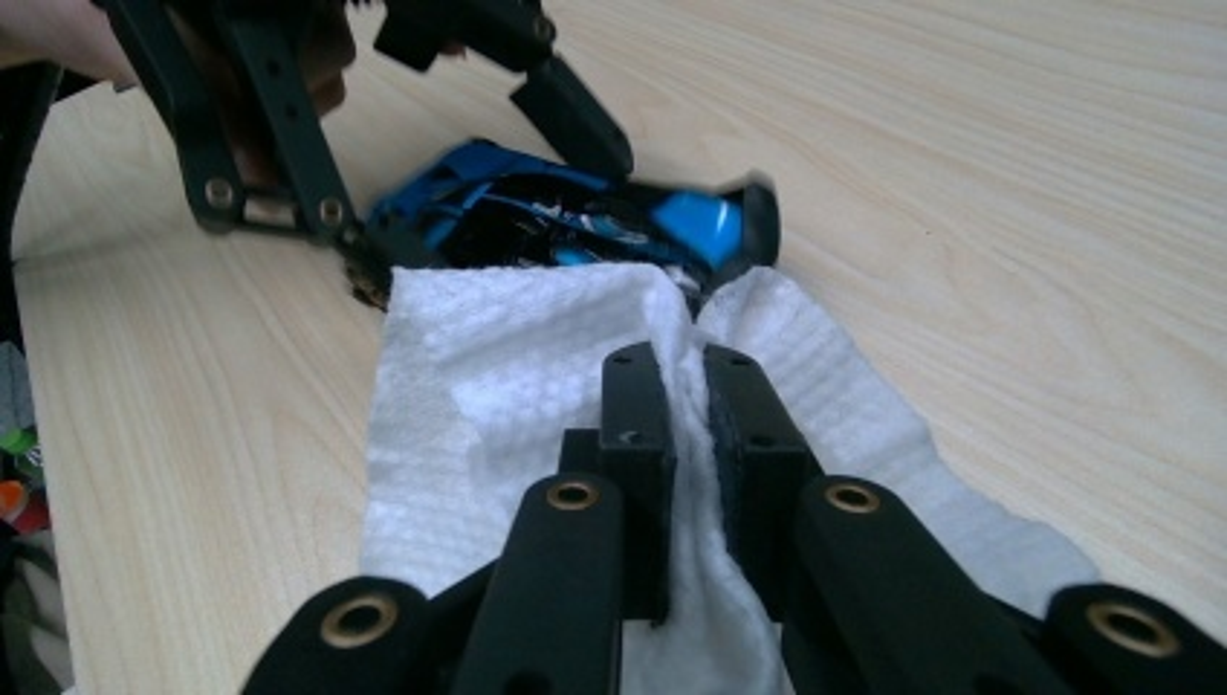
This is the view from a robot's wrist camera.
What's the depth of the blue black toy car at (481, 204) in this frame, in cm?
Close to 18.6 cm.
